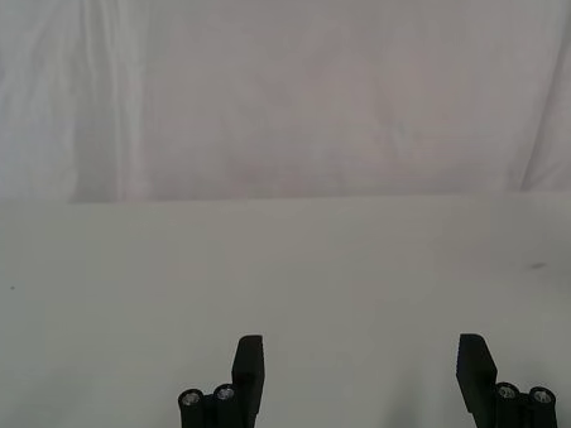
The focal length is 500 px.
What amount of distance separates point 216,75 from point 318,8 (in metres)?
0.132

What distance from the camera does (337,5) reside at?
51.3cm

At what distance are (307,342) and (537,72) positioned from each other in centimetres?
42.2

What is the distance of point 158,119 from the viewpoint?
1.884 ft

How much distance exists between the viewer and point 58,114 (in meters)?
0.568

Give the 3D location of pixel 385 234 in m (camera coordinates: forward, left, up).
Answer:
(0.501, -0.101, -0.020)

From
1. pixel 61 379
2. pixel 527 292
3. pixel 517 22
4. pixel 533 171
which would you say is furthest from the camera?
pixel 533 171

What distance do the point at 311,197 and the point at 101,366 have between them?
12.35 inches

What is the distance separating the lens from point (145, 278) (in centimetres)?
45.0

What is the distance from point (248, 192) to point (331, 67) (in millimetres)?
184

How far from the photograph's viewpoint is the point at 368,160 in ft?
1.995

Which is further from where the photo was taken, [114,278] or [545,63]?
[545,63]

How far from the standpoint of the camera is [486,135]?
1.952 feet

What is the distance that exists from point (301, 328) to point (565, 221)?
0.326m

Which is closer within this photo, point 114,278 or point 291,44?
point 114,278

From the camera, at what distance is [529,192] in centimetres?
61.8

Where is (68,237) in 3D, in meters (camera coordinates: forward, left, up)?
(0.511, 0.210, -0.023)

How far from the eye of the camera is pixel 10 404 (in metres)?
0.341

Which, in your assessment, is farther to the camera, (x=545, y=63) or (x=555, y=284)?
(x=545, y=63)

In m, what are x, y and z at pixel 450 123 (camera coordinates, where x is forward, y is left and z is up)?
(0.585, -0.199, 0.110)

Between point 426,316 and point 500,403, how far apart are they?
25.2cm

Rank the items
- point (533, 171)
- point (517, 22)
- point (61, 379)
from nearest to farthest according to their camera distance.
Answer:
point (61, 379)
point (517, 22)
point (533, 171)

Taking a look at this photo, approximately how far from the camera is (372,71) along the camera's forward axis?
0.551m
